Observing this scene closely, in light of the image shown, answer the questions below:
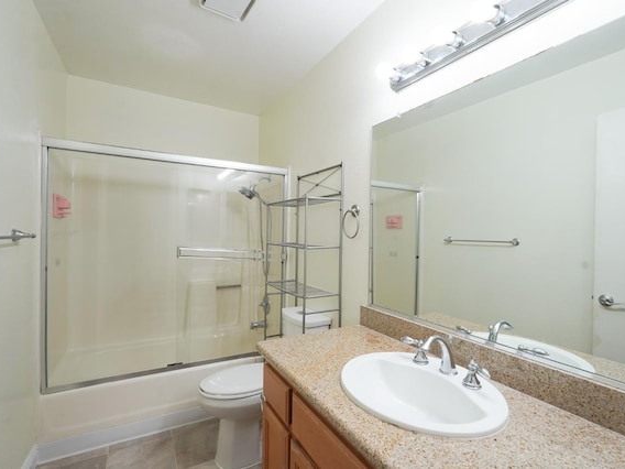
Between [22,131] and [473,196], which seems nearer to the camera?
[473,196]

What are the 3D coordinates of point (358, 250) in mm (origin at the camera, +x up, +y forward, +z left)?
(-92, 1679, -268)

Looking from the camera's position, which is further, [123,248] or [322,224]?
[123,248]

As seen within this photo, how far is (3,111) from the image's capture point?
4.20ft

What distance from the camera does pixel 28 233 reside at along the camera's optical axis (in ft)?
5.00

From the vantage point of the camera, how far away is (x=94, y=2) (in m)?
1.59

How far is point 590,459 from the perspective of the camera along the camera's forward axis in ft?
1.95

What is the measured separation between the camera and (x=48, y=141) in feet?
5.80

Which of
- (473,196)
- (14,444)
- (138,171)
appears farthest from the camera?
(138,171)

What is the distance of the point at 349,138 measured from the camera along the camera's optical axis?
174 cm

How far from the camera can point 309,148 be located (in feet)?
7.10

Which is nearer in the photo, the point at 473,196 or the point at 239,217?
the point at 473,196

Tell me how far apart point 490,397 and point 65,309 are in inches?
103

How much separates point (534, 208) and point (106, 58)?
2.75m

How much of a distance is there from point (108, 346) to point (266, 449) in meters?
1.93

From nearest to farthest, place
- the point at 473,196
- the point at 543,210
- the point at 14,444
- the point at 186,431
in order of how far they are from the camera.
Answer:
1. the point at 543,210
2. the point at 473,196
3. the point at 14,444
4. the point at 186,431

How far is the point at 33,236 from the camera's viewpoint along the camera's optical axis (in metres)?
1.48

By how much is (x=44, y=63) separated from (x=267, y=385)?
2.25m

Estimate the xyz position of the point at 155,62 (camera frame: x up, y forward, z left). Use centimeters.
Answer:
(125, 215, 113)

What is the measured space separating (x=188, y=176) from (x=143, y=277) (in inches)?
37.9

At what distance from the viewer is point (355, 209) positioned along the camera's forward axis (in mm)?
1675

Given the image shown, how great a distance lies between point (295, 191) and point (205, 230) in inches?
34.4

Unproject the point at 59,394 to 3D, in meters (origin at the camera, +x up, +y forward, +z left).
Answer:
(-0.94, 1.76, 1.48)
